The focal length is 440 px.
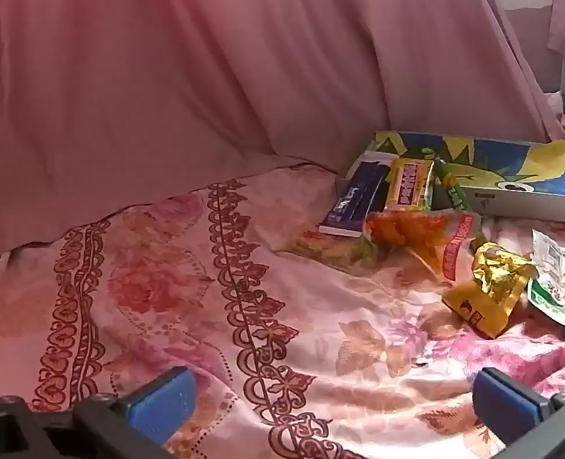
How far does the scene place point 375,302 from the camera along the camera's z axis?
360 mm

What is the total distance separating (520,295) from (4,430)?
1.309 feet

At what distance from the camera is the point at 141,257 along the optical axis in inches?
17.43

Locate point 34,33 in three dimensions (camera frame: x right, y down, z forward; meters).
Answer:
(-0.348, -0.274, 0.487)

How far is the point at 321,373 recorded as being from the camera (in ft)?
0.977

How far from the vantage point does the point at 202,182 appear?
0.598 meters

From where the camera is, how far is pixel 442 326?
0.333 meters

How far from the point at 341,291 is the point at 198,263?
152 mm

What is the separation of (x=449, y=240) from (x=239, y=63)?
0.410 m

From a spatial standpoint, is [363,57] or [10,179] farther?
[363,57]

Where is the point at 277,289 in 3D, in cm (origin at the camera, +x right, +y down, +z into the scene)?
(-0.5, 5.3, 38.8)

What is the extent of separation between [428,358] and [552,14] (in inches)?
36.38

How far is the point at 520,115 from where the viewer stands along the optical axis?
66.9 cm

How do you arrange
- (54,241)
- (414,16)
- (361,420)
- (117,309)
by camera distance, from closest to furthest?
(361,420), (117,309), (54,241), (414,16)

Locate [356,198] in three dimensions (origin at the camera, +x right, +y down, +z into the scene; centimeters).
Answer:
(8.1, -3.5, 47.6)

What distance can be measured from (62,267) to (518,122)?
2.419 feet

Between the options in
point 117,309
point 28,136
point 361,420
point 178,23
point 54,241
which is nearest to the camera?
point 361,420

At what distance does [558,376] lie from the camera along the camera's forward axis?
0.891 ft

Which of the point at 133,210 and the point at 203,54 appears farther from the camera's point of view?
the point at 203,54

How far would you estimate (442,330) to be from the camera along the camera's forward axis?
33.0 cm

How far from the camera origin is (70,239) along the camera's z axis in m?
0.479

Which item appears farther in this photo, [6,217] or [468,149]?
[468,149]

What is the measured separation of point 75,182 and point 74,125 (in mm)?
88
